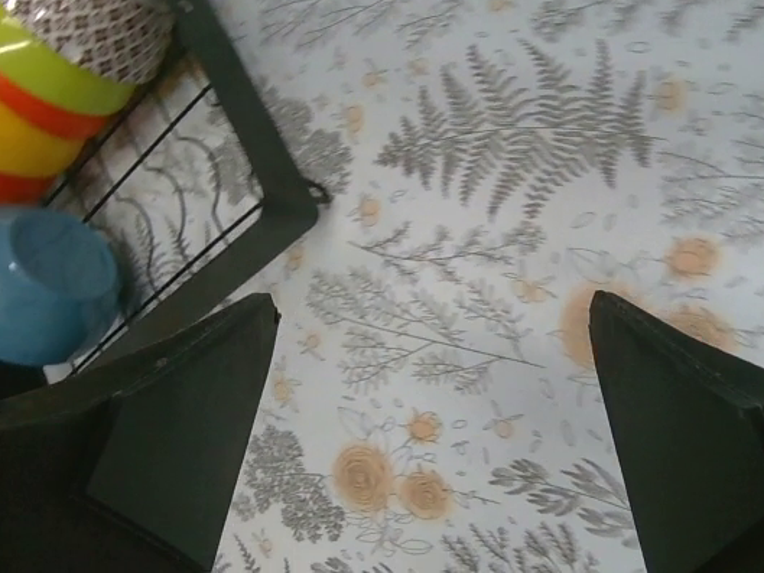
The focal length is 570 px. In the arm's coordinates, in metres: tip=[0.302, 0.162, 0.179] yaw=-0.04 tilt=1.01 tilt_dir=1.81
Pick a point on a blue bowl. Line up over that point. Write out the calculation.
Blue bowl: at (39, 285)
Where the gripper would land: (563, 292)
Error right in the picture ≈ -0.298 m
Error up in the picture ≈ 0.003 m
Picture right, in the arm's axes = (cos(yaw), sin(yaw)) = (cos(-0.04), sin(-0.04)) = (0.999, -0.040)
Picture up, in the arm's axes = (-sin(yaw), cos(yaw)) = (0.040, 0.999)
Move = error right · picture right + error up · picture up = -0.298 · (0.999, -0.040) + 0.003 · (0.040, 0.999) = (-0.298, 0.015) m
Target = tip + move = (0.302, 0.162) + (-0.298, 0.015) = (0.004, 0.177) m
Distance to move = √((-0.298)² + 0.015²) = 0.298 m
Lined up before moving (within 0.02 m)? 0.298 ≥ 0.02, so no
